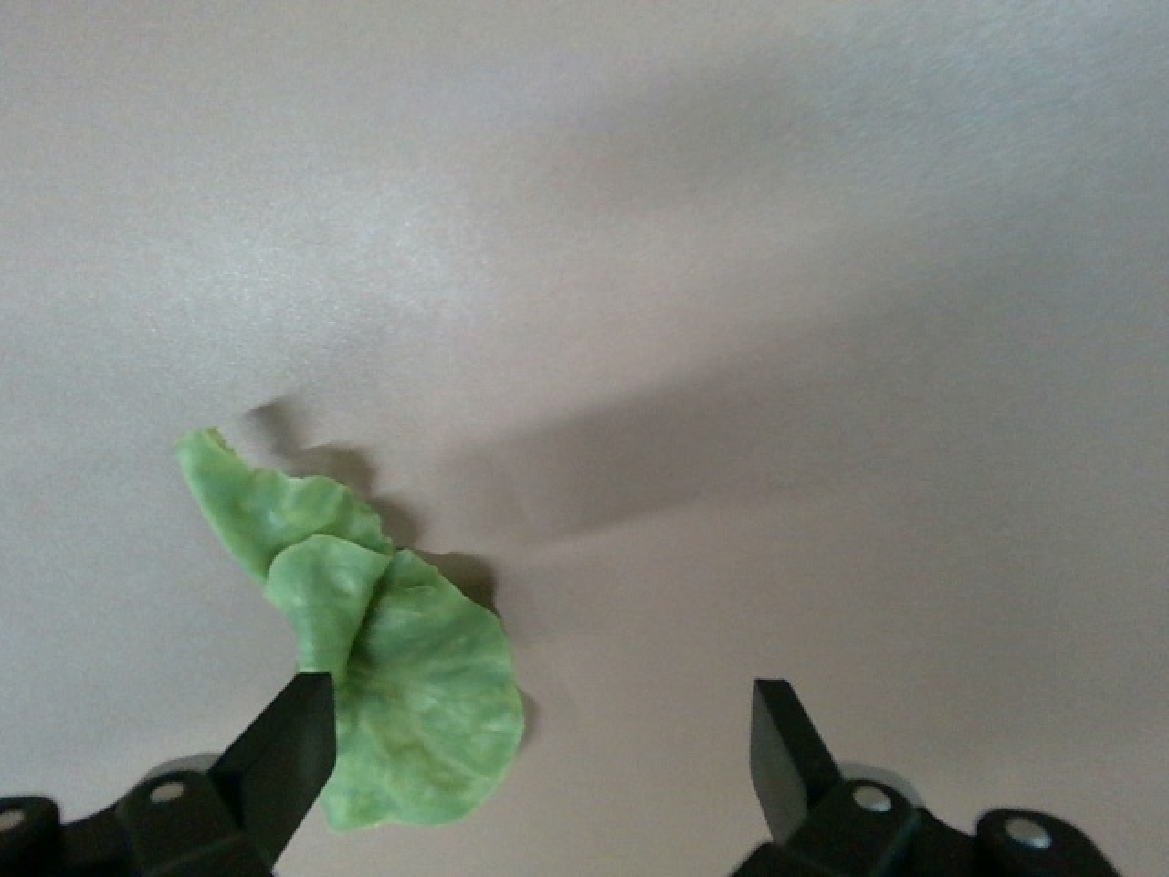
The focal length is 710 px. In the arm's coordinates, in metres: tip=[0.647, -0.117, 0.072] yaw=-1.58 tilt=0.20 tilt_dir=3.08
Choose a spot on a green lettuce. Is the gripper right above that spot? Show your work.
Green lettuce: pixel (375, 638)
Spot straight below the gripper: (561, 569)
Offset right in the image ~ -0.053 m
Offset up in the image ~ -0.005 m
Image right, in the arm's axes = (cos(yaw), sin(yaw)) = (cos(-1.58), sin(-1.58)) = (-0.009, -1.000)
Image up, in the arm's axes = (-sin(yaw), cos(yaw)) = (1.000, -0.009)
Move = offset right * image right + offset up * image up = -0.053 * (-0.009, -1.000) + (-0.005) * (1.000, -0.009) = (-0.005, 0.053) m
New position = tip + move = (0.647, -0.117) + (-0.005, 0.053) = (0.642, -0.064) m
Length of the move = sqrt((-0.005)**2 + 0.053**2) = 0.053 m
Lined up (within 0.02 m)? 0.053 >= 0.02, so no
